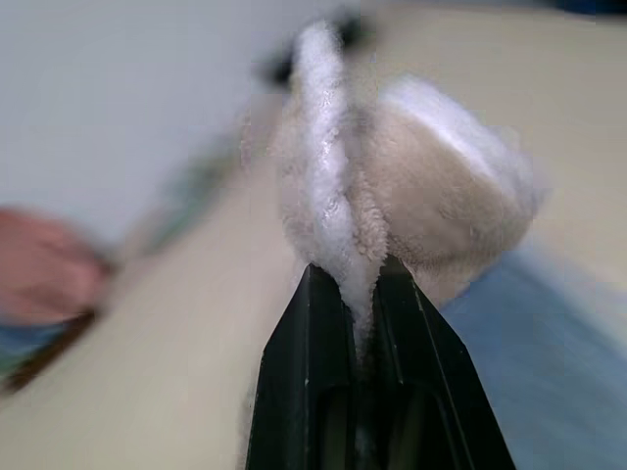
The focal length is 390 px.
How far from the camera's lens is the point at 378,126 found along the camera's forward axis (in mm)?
93

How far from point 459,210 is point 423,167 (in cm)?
1.4

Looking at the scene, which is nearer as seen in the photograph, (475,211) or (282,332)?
(282,332)

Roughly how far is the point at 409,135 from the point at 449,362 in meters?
0.053

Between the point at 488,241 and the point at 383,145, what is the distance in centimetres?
3.6

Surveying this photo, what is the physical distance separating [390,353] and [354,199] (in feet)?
0.100

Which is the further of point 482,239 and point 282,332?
point 482,239

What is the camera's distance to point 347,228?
7.3 cm

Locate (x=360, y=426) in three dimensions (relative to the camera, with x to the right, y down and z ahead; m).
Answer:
(0.009, 0.034, 0.068)

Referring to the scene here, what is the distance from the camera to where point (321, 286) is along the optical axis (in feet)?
0.231

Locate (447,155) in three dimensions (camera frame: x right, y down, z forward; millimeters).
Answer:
(32, -19, 90)

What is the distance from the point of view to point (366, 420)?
0.224ft

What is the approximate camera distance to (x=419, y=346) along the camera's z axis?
0.210 ft

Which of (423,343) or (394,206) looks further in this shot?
(394,206)

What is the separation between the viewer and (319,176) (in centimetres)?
7.5

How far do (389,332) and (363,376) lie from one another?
0.010m

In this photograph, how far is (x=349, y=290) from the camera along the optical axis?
0.235 feet

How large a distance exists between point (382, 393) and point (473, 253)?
1.96 inches

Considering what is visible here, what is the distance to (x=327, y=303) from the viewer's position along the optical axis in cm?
6.8

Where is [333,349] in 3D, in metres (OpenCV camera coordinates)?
(0.004, 0.019, 0.063)

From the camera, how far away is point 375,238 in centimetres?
7.5
